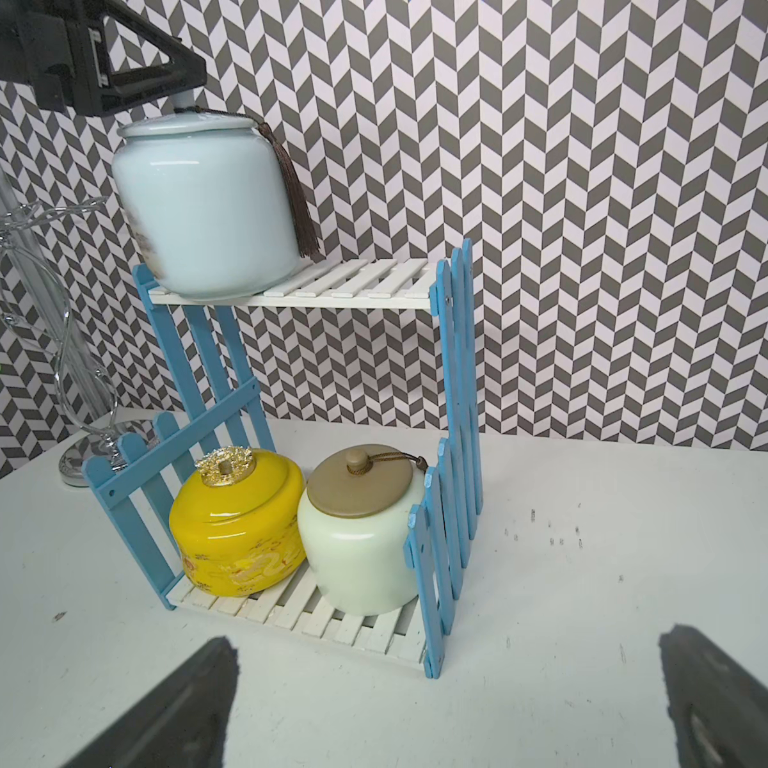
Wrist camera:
The width across the pale blue canister at 197,171 works out to 12.2 cm.
The width of the tan lid at 360,481 is 6.0 cm.
The estimated length of the tan lid at 360,481 is 11.5 cm.
